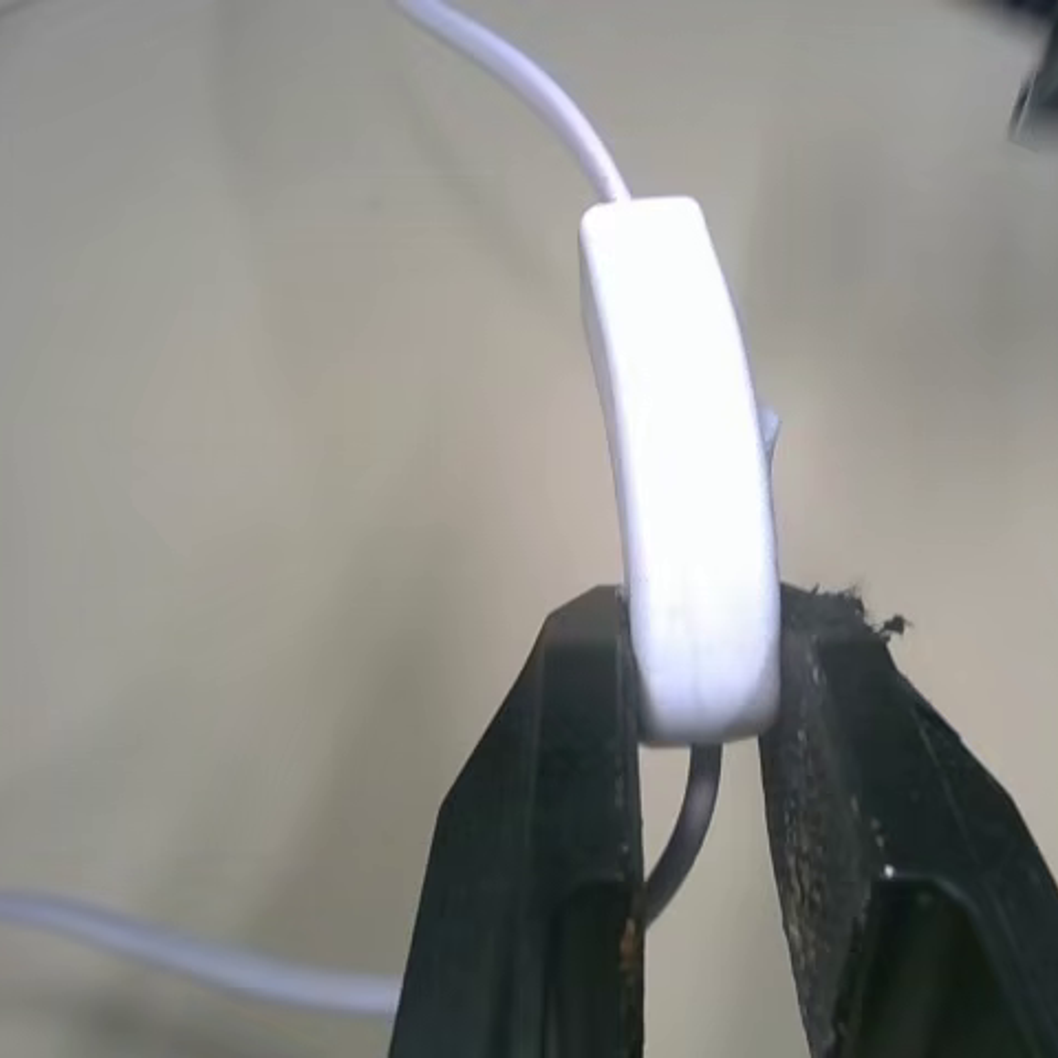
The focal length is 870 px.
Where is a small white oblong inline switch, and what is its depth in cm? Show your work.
Pixel: (662, 320)
Edges: (615, 479), (766, 458)
Span in pixels = √((766 - 615)² + (479 - 458)²) = 152 px
Physical span ≈ 1.5 cm
Depth = focal length × physical span / span in pixels = 870 × 1.5 / 152 = 8.6 cm
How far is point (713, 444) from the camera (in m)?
0.083
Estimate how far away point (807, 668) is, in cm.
7.3
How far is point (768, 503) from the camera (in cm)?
8.3
